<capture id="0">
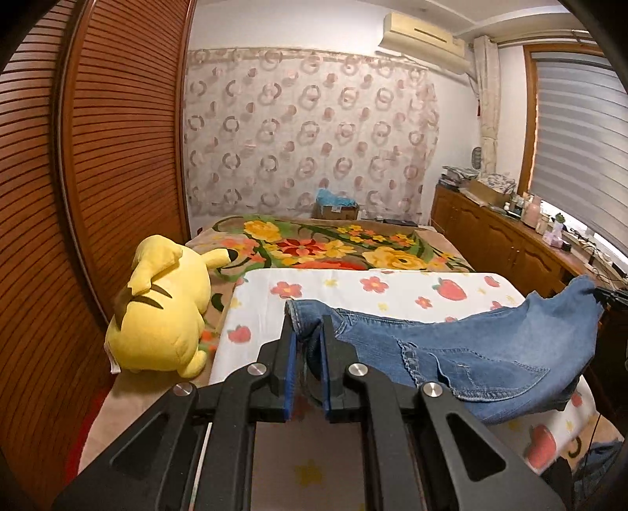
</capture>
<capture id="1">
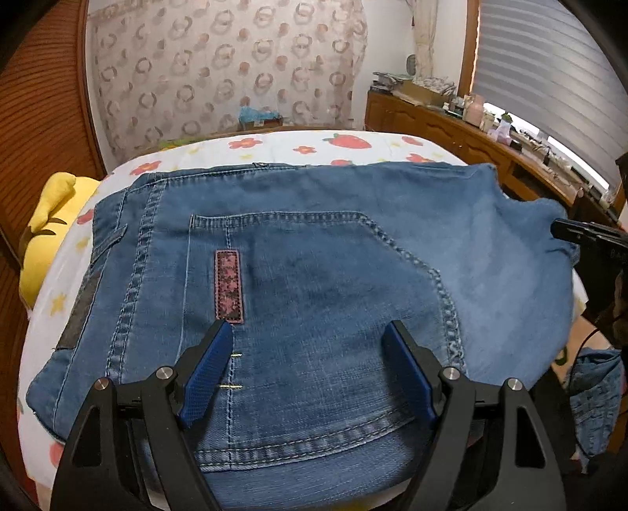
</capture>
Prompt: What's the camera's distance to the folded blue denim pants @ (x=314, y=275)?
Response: 5.4 in

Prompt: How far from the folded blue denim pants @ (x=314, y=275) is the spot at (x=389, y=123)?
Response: 80.6 in

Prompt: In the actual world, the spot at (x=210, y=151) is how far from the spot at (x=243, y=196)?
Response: 8.2 in

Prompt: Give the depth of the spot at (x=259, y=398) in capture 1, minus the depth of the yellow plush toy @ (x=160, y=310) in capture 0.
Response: -12.8 in

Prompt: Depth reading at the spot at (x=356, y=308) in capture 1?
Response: 4.8 in

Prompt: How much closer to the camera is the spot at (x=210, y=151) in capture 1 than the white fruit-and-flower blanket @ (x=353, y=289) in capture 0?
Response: 4.2 in

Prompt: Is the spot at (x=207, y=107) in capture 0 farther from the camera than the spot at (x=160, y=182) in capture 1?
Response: yes

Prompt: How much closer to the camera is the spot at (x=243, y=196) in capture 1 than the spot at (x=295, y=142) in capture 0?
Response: 62.7 in

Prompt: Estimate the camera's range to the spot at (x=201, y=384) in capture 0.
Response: 17.6 in

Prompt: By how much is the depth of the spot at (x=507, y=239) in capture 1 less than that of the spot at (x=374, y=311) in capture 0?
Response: 7.4 in

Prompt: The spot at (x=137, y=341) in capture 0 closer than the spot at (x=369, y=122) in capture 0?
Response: yes

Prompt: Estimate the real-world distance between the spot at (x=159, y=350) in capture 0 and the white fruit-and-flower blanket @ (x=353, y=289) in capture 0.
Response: 15.1 in

